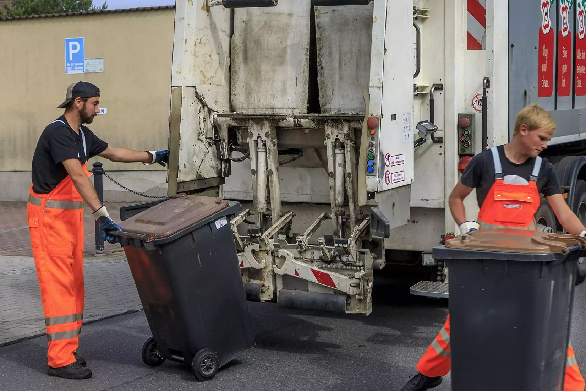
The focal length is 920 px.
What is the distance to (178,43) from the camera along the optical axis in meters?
6.14

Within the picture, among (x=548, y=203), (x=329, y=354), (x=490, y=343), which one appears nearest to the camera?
(x=490, y=343)

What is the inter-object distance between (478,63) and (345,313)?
1933mm

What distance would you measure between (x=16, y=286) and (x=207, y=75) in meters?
3.34

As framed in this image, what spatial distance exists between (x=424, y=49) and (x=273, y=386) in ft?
8.20

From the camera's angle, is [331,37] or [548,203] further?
[331,37]

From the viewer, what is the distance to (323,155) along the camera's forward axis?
641cm

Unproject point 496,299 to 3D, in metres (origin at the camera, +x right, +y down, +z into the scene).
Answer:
(0.90, 0.46, 4.06)

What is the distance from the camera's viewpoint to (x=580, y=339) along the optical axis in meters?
6.08

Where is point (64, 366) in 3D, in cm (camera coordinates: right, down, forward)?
(-134, 100, 554)

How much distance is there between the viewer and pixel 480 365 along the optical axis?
4130 millimetres

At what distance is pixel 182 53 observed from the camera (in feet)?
20.1

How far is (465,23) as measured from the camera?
243 inches

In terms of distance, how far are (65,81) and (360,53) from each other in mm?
10394

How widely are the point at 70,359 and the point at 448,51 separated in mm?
3106

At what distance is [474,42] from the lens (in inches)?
243

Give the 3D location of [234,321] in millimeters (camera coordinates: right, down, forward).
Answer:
(-345, 747, 5553)

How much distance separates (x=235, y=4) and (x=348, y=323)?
242 centimetres

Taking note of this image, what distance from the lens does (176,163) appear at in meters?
6.13

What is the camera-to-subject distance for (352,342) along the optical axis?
6174mm

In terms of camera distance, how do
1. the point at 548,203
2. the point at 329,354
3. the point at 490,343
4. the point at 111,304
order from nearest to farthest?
the point at 490,343 → the point at 548,203 → the point at 329,354 → the point at 111,304

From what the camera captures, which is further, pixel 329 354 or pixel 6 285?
pixel 6 285
